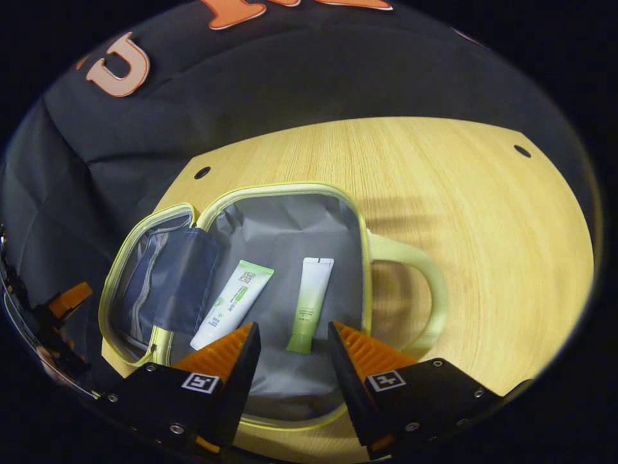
(1) Say the depth of point (x=438, y=127). A rough figure will do.
Solution: Maybe 351 mm.
(2) How much distance lies between point (x=211, y=322) and point (x=366, y=151), point to point? A rough figure will do.
Solution: Straight line: 392 mm.
(3) is point (x=211, y=322) behind point (x=236, y=368) depth-wise
(Y/N)
Solution: Y
(4) Is point (x=393, y=333) less than 400 mm away from where the picture was taken? (Y/N)
Solution: Y
(5) Checking: how far is point (x=196, y=225) from my camera right now? A rough figure will do.
Solution: Depth: 253 mm.
(6) I want to know how far point (x=366, y=151) is from the camera. A rough figure will do.
Solution: 351 mm, roughly.
(7) Tell me the distance from the viewpoint to point (x=197, y=345). A rough figure will do.
Solution: 176 mm.
